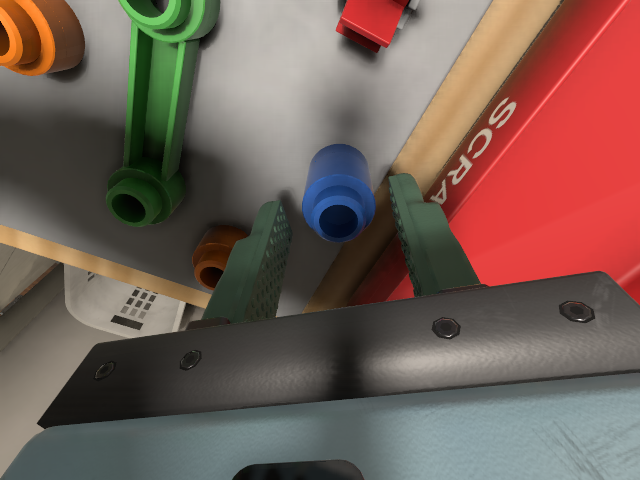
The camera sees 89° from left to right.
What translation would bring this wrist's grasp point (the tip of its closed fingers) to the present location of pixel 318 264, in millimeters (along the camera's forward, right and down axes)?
(69, -9, 32)

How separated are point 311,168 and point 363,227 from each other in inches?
1.74

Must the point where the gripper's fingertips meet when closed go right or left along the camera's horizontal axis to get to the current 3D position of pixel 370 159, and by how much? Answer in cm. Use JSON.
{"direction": "right", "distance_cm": 1.9}

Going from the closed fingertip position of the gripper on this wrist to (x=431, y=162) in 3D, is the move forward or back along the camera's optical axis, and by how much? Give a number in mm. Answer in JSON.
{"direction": "forward", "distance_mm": 32}

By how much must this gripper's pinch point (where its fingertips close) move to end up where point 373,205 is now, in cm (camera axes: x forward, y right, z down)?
(-0.5, 1.6, 0.0)

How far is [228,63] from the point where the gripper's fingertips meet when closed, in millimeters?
85

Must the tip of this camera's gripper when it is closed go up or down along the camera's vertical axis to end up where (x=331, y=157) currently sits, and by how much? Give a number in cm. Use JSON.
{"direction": "up", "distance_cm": 2.4}

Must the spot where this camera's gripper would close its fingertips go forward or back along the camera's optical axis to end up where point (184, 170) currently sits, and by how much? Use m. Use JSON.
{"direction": "forward", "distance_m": 0.034}

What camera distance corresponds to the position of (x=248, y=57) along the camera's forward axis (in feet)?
0.495

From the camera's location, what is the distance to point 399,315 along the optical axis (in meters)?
0.062

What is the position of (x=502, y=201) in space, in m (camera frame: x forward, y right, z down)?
(0.191, 0.108, -0.023)

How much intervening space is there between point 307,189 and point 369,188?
27 millimetres

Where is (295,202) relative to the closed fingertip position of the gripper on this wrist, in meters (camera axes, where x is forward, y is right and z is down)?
(0.042, -0.023, -0.007)

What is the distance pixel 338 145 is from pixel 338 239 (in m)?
0.055

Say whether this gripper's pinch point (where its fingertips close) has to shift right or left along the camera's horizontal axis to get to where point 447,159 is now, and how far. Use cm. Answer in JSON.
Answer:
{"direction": "right", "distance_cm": 6.3}

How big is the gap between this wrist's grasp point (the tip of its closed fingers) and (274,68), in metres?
0.072

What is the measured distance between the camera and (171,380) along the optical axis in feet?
0.208

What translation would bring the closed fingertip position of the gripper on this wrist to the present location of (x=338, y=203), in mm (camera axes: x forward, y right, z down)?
(-17, -1, 0)

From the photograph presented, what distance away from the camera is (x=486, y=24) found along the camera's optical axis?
146 millimetres

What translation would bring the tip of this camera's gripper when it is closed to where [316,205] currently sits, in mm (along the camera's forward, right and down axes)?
(-14, -10, 1)
